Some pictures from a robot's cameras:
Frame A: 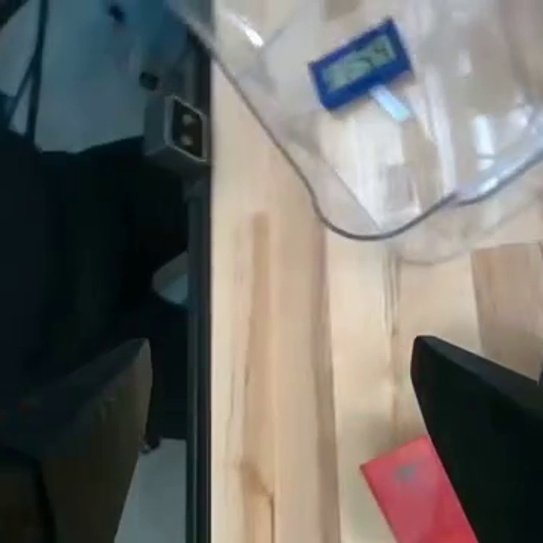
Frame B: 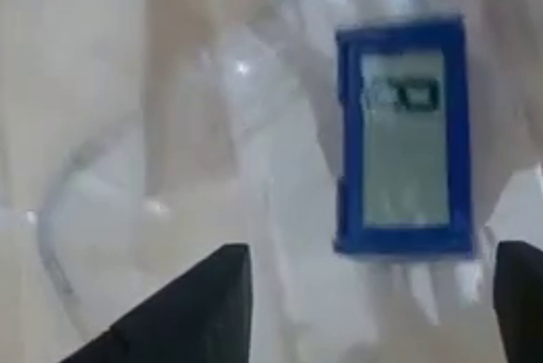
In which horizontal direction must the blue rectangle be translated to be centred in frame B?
left

